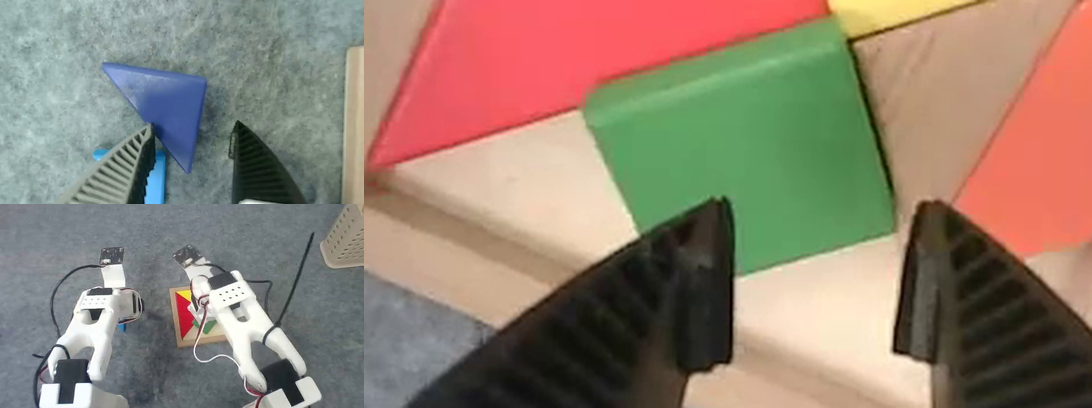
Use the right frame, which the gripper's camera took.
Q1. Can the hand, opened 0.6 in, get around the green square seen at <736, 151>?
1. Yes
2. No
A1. 2. No

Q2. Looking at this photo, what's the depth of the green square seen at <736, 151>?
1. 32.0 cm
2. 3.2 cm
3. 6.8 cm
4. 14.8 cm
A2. 4. 14.8 cm

